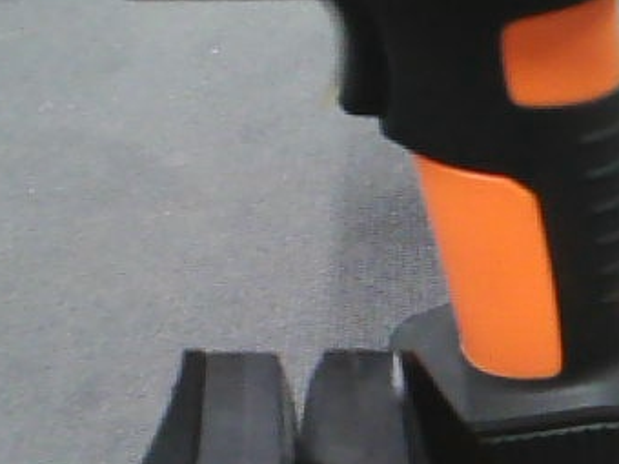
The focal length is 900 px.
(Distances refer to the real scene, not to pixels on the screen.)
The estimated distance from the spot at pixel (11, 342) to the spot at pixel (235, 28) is 21.0 cm.
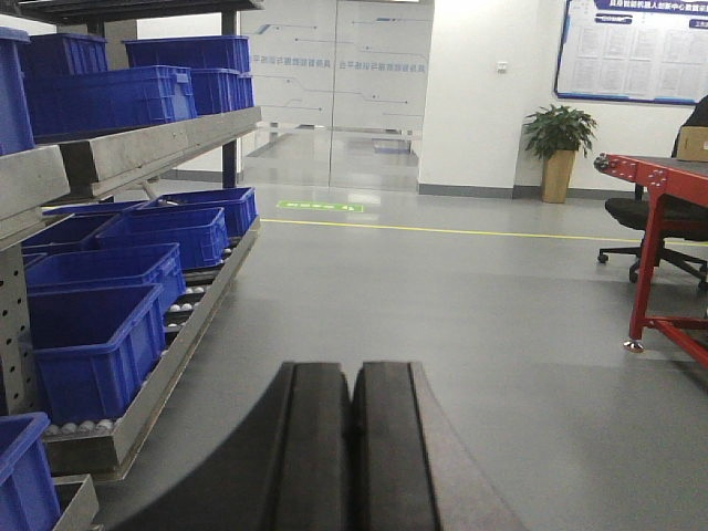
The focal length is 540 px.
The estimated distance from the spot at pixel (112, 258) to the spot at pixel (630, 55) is 539.5 cm.
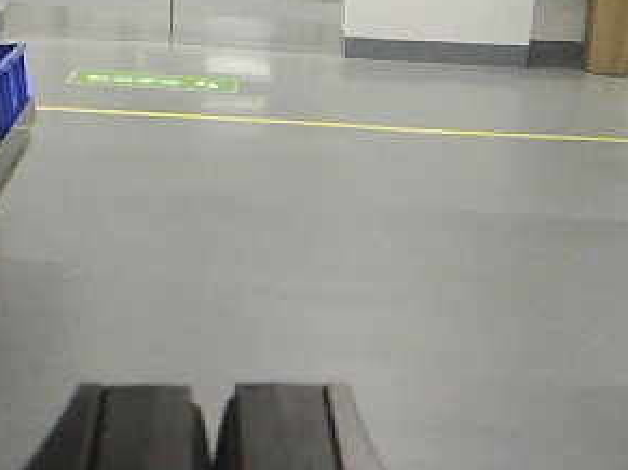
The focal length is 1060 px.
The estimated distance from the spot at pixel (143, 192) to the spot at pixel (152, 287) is 72.6 cm.
